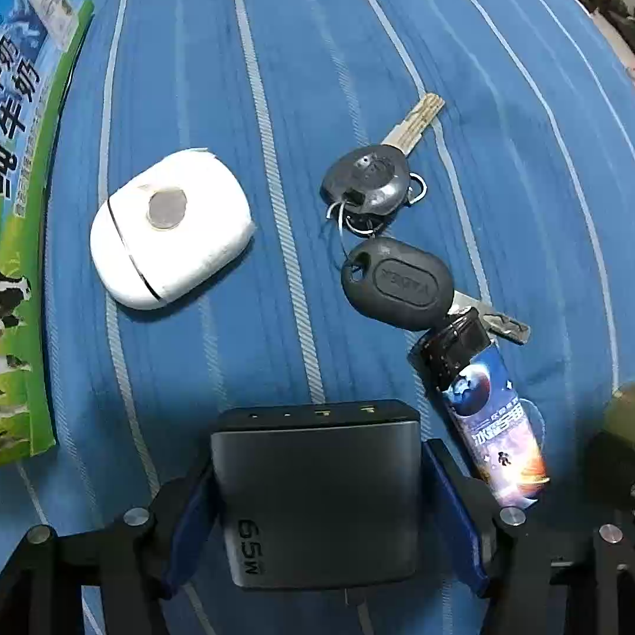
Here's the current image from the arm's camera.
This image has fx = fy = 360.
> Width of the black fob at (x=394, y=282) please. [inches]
Roughly 1.2 in
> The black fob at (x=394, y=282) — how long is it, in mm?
Roughly 42 mm
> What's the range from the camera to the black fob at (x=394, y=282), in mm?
Roughly 127 mm
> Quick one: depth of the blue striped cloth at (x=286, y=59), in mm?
Roughly 135 mm
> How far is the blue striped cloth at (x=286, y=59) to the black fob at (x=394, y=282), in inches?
Roughly 5.0 in
